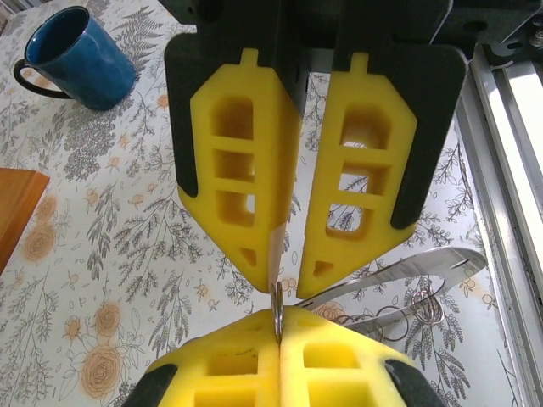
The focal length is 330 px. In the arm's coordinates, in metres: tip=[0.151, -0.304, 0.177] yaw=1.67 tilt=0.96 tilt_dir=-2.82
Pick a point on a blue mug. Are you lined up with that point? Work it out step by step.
Blue mug: at (72, 55)
Where the gripper would land, going straight down: (353, 352)
Gap right in the image ≈ -0.246 m
Gap up in the image ≈ 0.289 m
Image right, in the arm's axes = (cos(yaw), sin(yaw)) = (cos(1.67), sin(1.67)) = (-0.099, 0.995)
Image up, in the arm's axes = (-sin(yaw), cos(yaw)) = (-0.995, -0.099)
Move = gap right × image right + gap up × image up = -0.246 × (-0.099, 0.995) + 0.289 × (-0.995, -0.099) = (-0.263, -0.273) m
Target = tip + move = (0.151, -0.304) + (-0.263, -0.273) = (-0.112, -0.577) m
Distance to move = √((-0.263)² + (-0.273)²) = 0.379 m
Lined up (within 0.02 m)? 0.379 ≥ 0.02, so no
